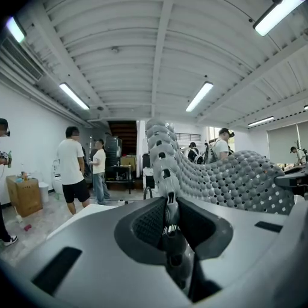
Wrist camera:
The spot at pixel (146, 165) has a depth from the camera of 3.20 m.
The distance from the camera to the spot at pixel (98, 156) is 1.88 m.
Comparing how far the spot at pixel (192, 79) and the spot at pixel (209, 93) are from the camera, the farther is the spot at pixel (209, 93).
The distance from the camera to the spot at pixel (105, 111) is 2.81 m.
